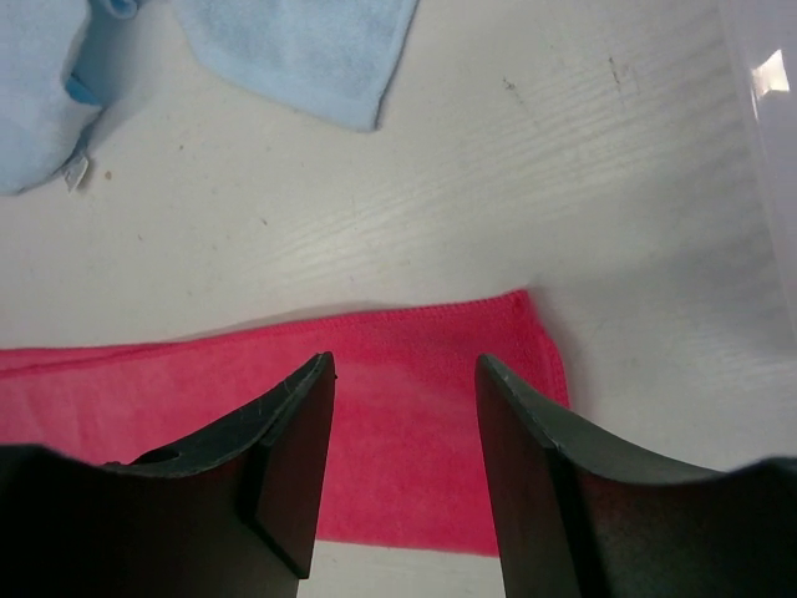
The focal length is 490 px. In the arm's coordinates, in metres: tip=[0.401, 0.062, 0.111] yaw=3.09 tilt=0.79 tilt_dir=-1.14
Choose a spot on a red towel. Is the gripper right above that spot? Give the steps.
Red towel: at (405, 485)
Going straight down, the gripper lands at: (491, 308)
Offset right in the image ≈ -0.048 m
Offset up in the image ≈ -0.111 m
Image right, in the arm's axes = (cos(yaw), sin(yaw)) = (cos(3.09), sin(3.09)) = (-0.999, 0.052)
Image up, in the arm's axes = (-sin(yaw), cos(yaw)) = (-0.052, -0.999)
Move = offset right × image right + offset up × image up = -0.048 × (-0.999, 0.052) + (-0.111) × (-0.052, -0.999) = (0.054, 0.108) m
Target = tip + move = (0.401, 0.062) + (0.054, 0.108) = (0.455, 0.170) m
Length of the move = √(0.054² + 0.108²) = 0.121 m
Lined up (within 0.02 m)? 0.121 ≥ 0.02, so no
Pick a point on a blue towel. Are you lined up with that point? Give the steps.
Blue towel: at (47, 106)
Going straight down, the gripper lands at: (491, 308)
Offset right in the image ≈ -0.284 m
Offset up in the image ≈ 0.111 m
Image right, in the arm's axes = (cos(yaw), sin(yaw)) = (cos(3.09), sin(3.09)) = (-0.999, 0.052)
Image up, in the arm's axes = (-sin(yaw), cos(yaw)) = (-0.052, -0.999)
Move = offset right × image right + offset up × image up = -0.284 × (-0.999, 0.052) + 0.111 × (-0.052, -0.999) = (0.278, -0.126) m
Target = tip + move = (0.401, 0.062) + (0.278, -0.126) = (0.679, -0.064) m
Length of the move = √(0.278² + (-0.126)²) = 0.305 m
Lined up (within 0.02 m)? 0.305 ≥ 0.02, so no
